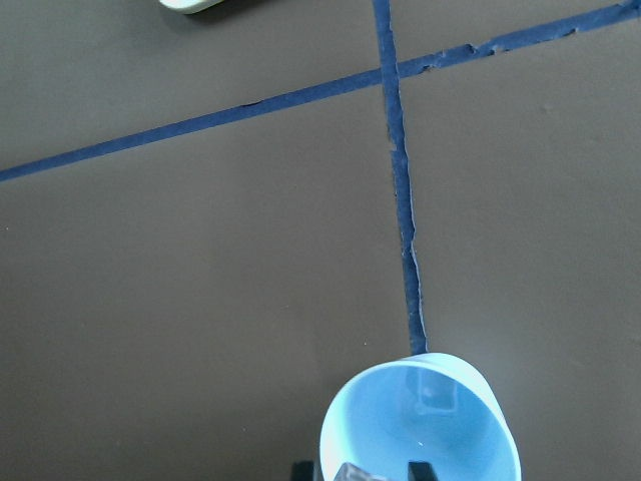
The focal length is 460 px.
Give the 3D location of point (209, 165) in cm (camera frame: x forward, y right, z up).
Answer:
(32.3, -7.8, 5.1)

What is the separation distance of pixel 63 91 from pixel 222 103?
159 mm

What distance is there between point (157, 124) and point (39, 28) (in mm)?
167

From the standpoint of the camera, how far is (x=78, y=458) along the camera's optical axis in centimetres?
35.3

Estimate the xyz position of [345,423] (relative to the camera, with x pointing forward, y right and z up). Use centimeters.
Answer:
(20.1, 1.0, -8.0)

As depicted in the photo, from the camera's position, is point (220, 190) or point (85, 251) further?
point (85, 251)

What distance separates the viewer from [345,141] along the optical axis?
286 millimetres

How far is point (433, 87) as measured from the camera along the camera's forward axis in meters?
0.267

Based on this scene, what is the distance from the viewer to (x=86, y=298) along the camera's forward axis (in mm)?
359

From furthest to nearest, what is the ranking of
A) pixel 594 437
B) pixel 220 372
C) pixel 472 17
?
1. pixel 220 372
2. pixel 472 17
3. pixel 594 437

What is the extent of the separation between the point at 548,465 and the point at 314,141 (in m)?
0.221

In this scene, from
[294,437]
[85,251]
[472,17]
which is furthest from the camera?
[85,251]

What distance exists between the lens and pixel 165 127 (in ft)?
1.112

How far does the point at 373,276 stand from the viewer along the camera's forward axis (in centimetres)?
27.4

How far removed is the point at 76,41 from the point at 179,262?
212 mm

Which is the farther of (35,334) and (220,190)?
(35,334)

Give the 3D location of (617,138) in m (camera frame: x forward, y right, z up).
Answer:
(0.231, 0.148, 0.050)

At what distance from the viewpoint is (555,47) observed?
244 millimetres

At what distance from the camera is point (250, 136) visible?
0.311 meters

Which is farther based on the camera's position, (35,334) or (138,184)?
(35,334)

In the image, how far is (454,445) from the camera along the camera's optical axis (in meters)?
0.241

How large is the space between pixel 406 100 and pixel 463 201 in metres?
0.069

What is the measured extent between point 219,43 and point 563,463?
329mm
